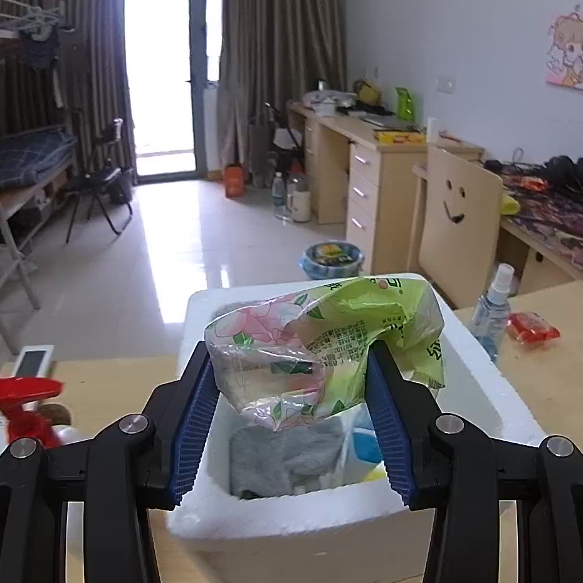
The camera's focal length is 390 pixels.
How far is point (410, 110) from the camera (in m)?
2.212
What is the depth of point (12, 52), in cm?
205.0
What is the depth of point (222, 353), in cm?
10.5
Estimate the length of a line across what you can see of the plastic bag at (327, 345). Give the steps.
Actual size ≈ 3.8 cm
Opposite edges: (312, 288), (345, 409)
Apparent size = √((345 − 312)² + (409 − 288)²) = 125 px
